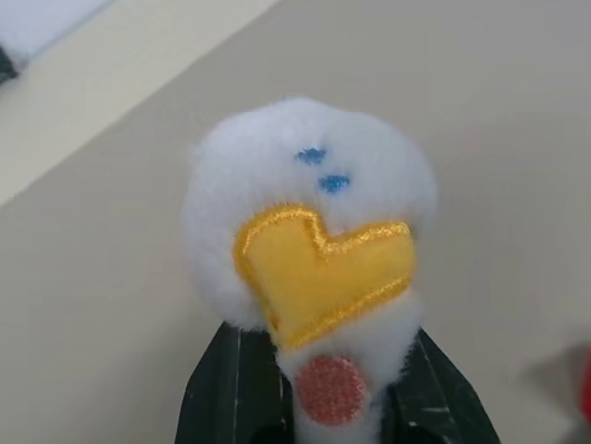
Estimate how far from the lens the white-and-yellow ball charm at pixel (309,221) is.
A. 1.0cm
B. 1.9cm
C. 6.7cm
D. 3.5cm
C
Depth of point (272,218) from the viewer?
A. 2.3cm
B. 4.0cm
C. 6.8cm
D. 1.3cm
C
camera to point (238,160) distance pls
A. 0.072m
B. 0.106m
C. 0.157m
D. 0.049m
A
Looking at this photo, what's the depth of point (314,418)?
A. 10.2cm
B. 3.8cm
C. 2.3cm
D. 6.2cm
D
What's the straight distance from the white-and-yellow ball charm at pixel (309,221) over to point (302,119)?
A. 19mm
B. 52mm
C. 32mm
A
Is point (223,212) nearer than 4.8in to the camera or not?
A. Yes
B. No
A
